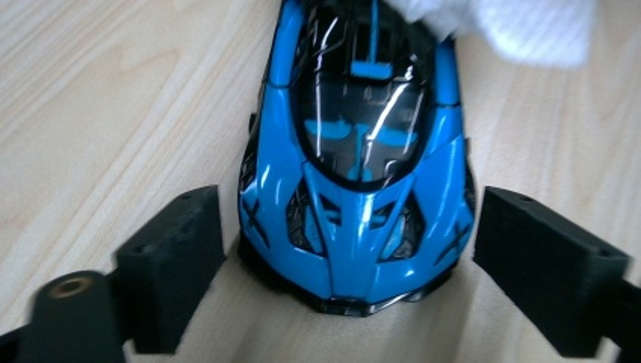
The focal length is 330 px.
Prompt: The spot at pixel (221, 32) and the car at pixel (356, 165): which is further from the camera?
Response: The spot at pixel (221, 32).

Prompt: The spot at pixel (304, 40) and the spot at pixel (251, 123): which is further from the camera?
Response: The spot at pixel (251, 123).

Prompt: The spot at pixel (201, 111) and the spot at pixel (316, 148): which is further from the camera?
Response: The spot at pixel (201, 111).

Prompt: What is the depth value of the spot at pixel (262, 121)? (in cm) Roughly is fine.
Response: 9 cm.

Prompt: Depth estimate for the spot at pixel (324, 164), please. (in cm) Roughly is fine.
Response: 9 cm.

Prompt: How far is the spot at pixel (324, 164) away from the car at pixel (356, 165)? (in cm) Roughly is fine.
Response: 1 cm.

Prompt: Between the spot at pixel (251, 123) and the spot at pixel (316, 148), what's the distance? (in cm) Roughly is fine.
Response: 4 cm.

